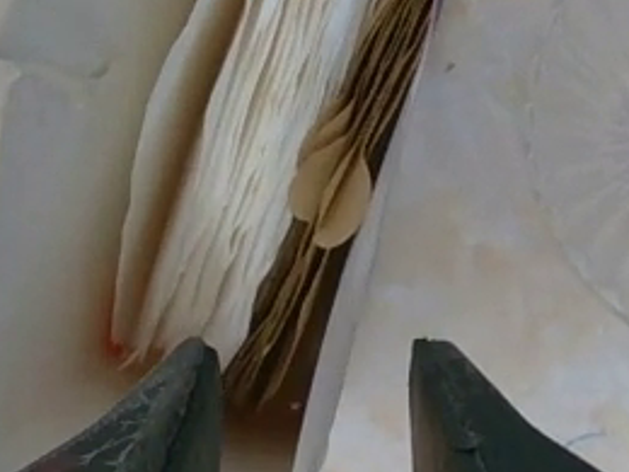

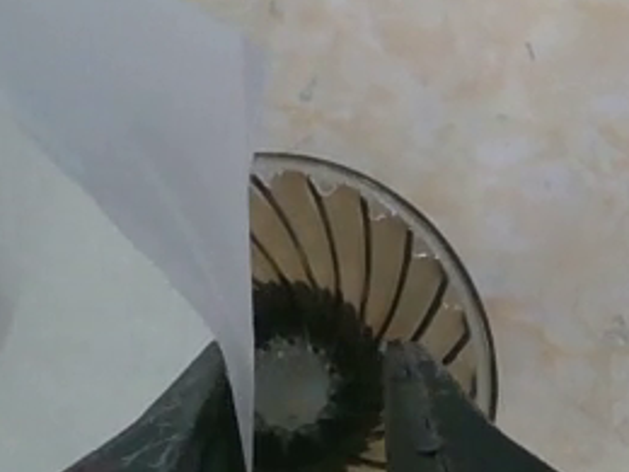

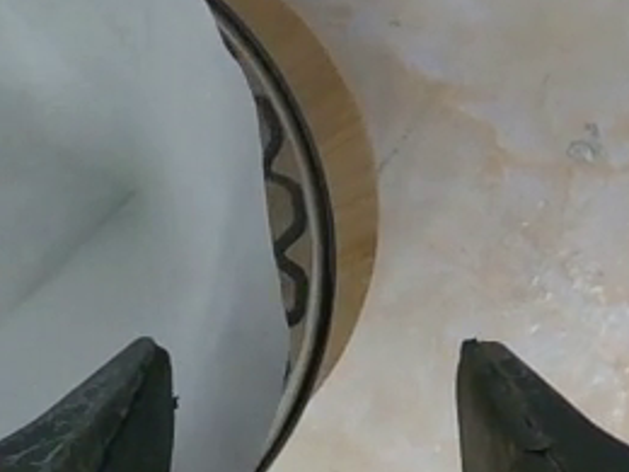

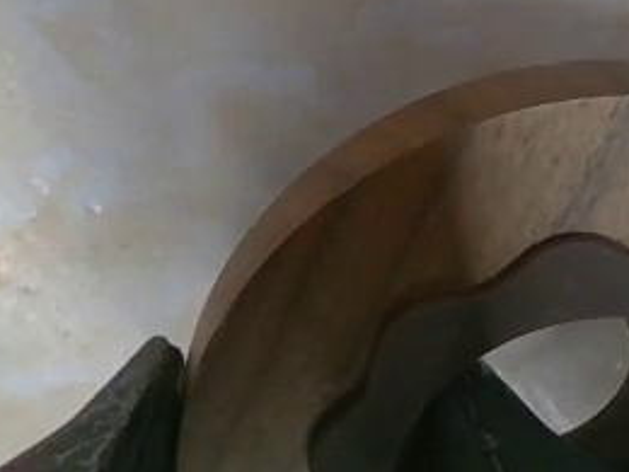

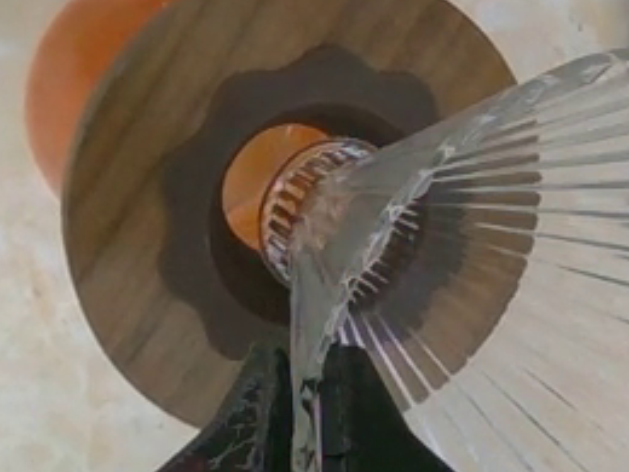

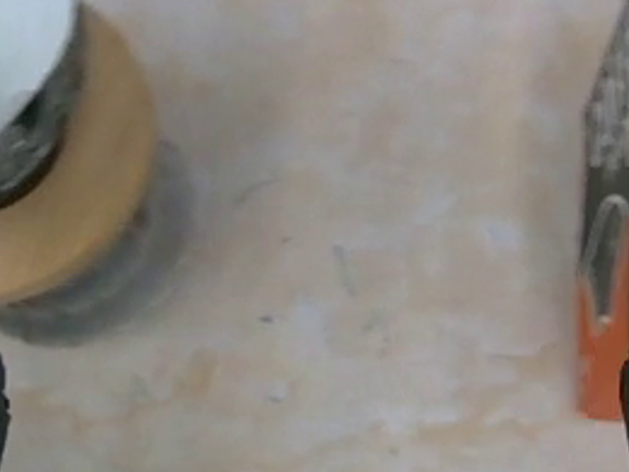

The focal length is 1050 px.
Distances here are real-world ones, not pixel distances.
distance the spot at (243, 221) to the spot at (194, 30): 99 millimeters
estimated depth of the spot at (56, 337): 457 millimeters
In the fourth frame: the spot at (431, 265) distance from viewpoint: 122 millimeters
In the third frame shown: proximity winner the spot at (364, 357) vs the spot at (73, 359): The spot at (73, 359)
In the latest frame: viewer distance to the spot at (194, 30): 495 millimeters
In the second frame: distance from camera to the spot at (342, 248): 273 millimeters
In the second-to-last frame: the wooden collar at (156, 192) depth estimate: 198 millimeters
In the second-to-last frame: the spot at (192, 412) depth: 214 millimeters
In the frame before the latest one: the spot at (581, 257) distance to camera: 190 millimeters
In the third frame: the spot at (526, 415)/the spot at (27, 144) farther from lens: The spot at (27, 144)
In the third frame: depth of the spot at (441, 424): 327 millimeters
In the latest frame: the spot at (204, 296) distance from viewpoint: 455 millimeters
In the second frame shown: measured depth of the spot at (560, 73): 419 millimeters
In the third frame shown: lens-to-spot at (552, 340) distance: 320 millimeters
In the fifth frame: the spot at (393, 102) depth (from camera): 208 millimeters
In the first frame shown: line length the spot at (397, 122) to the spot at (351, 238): 22 millimeters
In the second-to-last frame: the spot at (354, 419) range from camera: 109 millimeters
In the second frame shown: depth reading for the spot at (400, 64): 425 millimeters
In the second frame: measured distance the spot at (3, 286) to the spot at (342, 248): 116 millimeters
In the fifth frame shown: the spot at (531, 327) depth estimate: 197 millimeters
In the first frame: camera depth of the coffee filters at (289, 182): 176 millimeters
